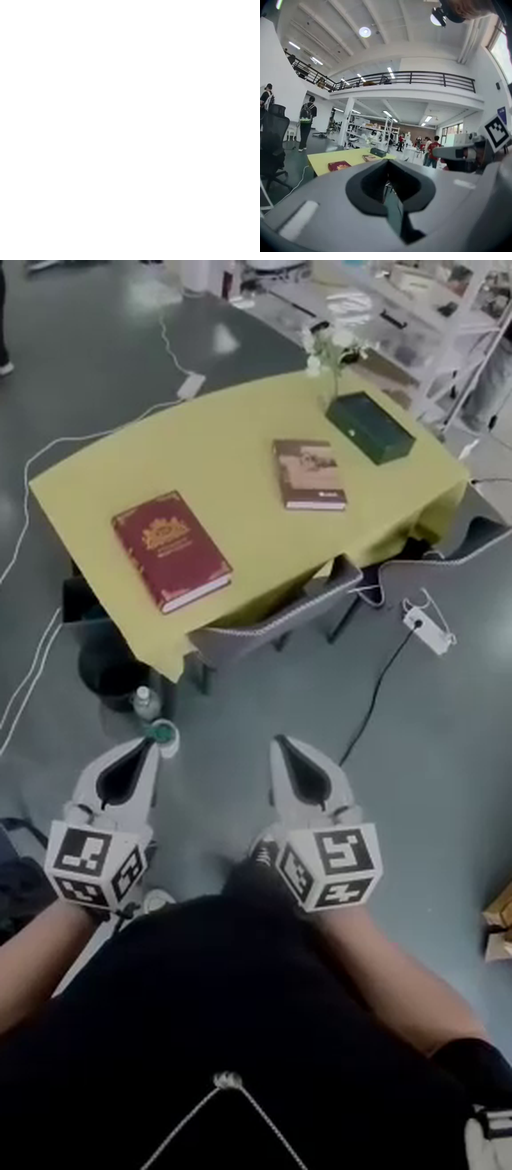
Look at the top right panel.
**If you stretched a string from the red book at (339, 165) straight to the brown book at (370, 158), how long would it be (meters)? No need to be exact. Reply in plain English.**
Straight-line distance, the red book at (339, 165) to the brown book at (370, 158): 0.4 meters.

**Estimate how far the surface at (407, 128) lies from the surface at (368, 97) in the physical scene. Use meters. No need to be exact. Reply in plain English.**
The distance separating the surface at (368, 97) and the surface at (407, 128) is roughly 5.5 meters.

**I wonder if the red book at (339, 165) is further away from the camera than the brown book at (370, 158). Yes or no?**
No

**Next: the surface at (407, 128) or the surface at (370, 58), which is closer to the camera? Reply in plain English.**
Between the surface at (370, 58) and the surface at (407, 128), the nearer to the camera turns out to be the surface at (370, 58).

**Which would the camera see as farther away: the surface at (329, 134) or the surface at (390, 141)? Reply in plain English.**
Of the surface at (329, 134) and the surface at (390, 141), the more remote from the camera is the surface at (329, 134).

**From the camera, how far is the surface at (387, 70) (meters)? No need to be exact. Reply in plain English.**
The photo places the surface at (387, 70) at a depth of 5.1 meters.

**What distance separates the surface at (325, 145) from the camera (meters)? No need to be exact. Reply in plain English.**
The estimated depth of the surface at (325, 145) from the camera is 2.6 meters.

